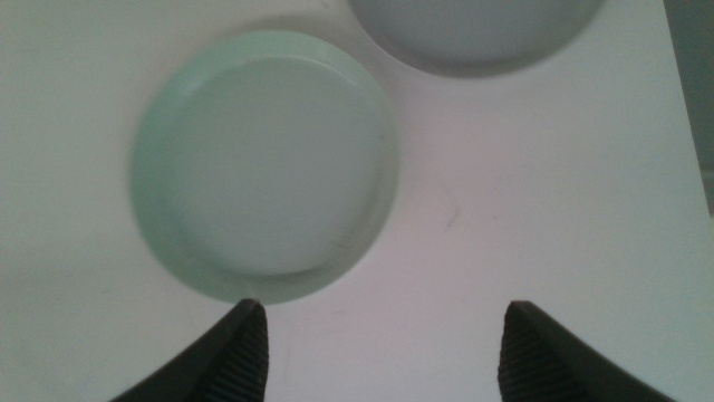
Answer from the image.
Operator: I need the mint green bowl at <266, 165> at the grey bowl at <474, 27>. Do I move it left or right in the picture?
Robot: Right
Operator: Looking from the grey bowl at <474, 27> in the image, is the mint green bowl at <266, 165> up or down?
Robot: Down
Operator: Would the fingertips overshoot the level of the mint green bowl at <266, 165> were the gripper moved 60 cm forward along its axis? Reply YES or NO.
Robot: YES
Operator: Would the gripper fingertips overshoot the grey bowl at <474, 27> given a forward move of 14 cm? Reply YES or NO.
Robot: NO
